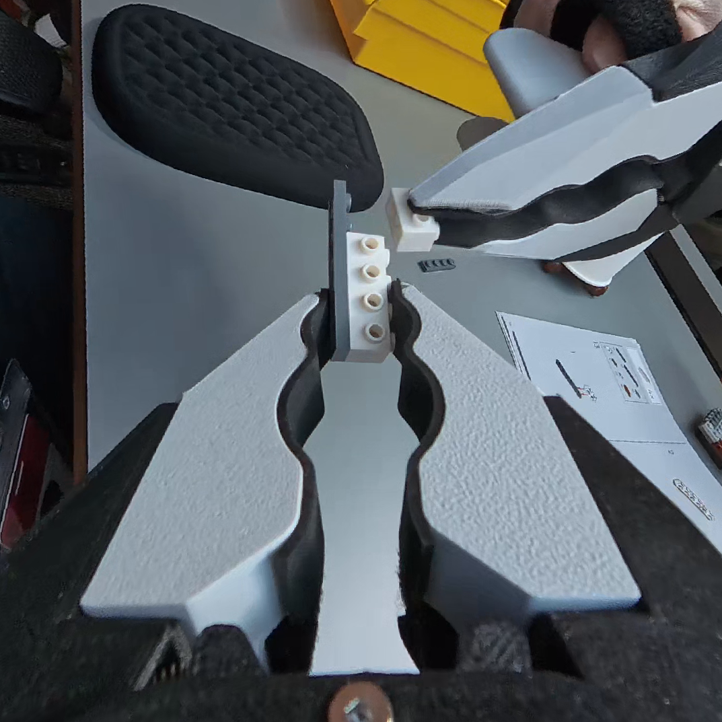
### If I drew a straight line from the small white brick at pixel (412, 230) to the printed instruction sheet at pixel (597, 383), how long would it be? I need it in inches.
My estimate is 12.9 in.

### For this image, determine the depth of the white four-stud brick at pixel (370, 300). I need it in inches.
The camera is 5.1 in from the white four-stud brick at pixel (370, 300).

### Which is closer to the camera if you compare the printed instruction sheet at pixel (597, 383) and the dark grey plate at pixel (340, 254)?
The dark grey plate is closer.

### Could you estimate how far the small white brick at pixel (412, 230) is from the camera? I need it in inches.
Estimated at 5.6 in.

